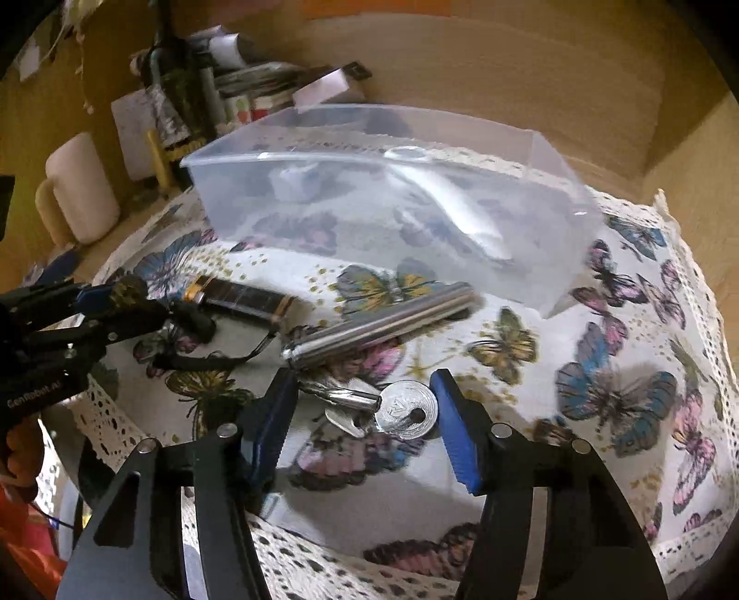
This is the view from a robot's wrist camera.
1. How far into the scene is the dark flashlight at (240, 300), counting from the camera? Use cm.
approximately 15 cm
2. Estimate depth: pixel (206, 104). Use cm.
approximately 24 cm
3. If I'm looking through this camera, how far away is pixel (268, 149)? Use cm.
approximately 24 cm
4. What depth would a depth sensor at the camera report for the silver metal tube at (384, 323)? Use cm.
approximately 14 cm
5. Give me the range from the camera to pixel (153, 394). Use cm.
approximately 12 cm
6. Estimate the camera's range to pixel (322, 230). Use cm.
approximately 16 cm
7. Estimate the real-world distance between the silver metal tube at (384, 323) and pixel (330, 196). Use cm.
approximately 7 cm
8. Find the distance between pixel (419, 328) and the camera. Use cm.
approximately 15 cm
